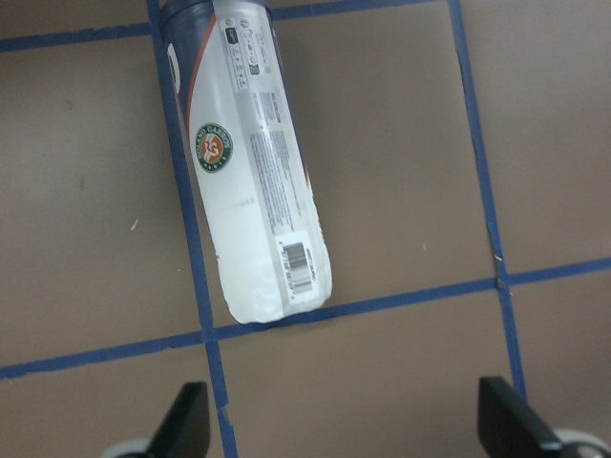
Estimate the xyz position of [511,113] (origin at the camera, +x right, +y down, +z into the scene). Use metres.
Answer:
(0.170, -0.098, 0.367)

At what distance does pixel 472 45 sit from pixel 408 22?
57 millimetres

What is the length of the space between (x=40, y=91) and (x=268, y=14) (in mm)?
180

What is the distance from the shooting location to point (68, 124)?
0.329m

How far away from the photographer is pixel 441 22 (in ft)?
1.190

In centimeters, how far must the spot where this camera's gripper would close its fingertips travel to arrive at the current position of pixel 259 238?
12.8

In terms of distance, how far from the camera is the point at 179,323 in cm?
33.5

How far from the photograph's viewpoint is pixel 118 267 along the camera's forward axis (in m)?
0.331

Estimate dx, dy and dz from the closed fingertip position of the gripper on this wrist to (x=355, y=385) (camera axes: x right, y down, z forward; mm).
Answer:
(26, 64, 189)

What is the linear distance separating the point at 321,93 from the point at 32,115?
217mm

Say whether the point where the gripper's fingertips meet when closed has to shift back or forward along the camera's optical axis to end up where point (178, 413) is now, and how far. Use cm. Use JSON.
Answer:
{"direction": "back", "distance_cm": 3.6}

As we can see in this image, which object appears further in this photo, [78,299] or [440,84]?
[440,84]

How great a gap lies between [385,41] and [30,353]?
0.362 metres

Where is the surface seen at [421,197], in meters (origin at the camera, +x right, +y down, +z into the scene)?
(0.093, -0.026, 0.358)

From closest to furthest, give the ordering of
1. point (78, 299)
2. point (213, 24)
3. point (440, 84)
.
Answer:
point (213, 24) < point (78, 299) < point (440, 84)

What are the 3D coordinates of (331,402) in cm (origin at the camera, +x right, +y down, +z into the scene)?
(2.0, 13.4, 34.7)

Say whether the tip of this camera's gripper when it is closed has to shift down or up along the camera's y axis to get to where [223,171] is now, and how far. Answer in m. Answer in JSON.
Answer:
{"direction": "up", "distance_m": 0.094}

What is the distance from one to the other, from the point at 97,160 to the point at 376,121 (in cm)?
21.6

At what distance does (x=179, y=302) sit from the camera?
0.336m

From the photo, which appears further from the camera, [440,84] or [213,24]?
[440,84]

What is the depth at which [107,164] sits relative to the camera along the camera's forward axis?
0.332 m

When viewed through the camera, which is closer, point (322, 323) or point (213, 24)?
point (213, 24)

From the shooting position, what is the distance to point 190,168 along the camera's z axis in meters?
0.339

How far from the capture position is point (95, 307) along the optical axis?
329 mm

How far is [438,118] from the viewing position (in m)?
0.361

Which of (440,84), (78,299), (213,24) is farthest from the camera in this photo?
(440,84)

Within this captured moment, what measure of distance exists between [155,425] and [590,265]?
0.374m
